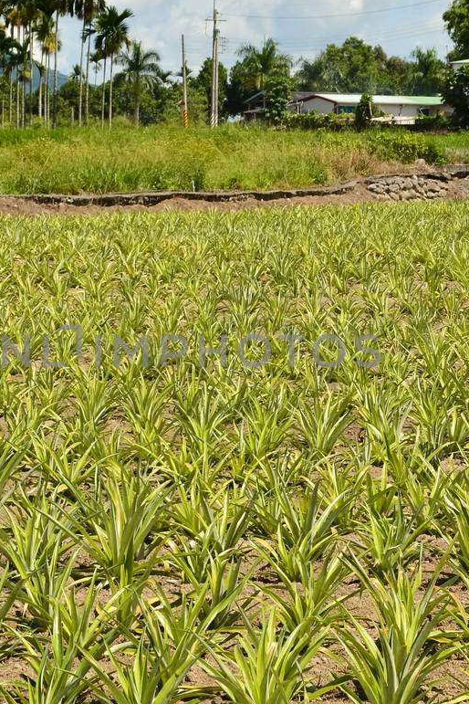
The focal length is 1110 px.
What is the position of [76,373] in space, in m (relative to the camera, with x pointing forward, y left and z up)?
(6.71, 0.96, -0.13)

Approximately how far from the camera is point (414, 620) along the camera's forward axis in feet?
10.4

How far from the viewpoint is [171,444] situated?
5.38 m

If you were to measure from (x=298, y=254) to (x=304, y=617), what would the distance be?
8.91m

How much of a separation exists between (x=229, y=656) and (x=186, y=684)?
0.19m

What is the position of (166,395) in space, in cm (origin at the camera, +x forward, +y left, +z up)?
(601, 37, -24)

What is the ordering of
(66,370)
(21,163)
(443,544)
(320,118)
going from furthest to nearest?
(320,118) → (21,163) → (66,370) → (443,544)

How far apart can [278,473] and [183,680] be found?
1460 mm

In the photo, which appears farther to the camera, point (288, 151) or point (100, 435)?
point (288, 151)

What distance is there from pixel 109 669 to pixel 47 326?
4.70 m

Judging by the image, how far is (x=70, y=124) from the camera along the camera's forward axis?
156 feet

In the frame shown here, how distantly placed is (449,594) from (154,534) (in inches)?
45.6

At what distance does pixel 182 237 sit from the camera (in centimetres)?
1314

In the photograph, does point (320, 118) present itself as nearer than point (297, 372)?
No

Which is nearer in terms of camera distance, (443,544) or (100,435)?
(443,544)

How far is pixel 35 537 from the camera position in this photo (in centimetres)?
374

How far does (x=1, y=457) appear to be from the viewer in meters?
4.95

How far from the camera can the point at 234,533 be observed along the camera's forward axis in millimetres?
4062

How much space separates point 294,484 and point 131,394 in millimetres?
1483

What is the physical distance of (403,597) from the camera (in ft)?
10.9

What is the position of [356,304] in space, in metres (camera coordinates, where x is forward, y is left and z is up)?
(9.61, -1.04, 0.41)

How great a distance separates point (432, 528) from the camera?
14.7ft

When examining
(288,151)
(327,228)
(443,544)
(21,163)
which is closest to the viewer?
(443,544)
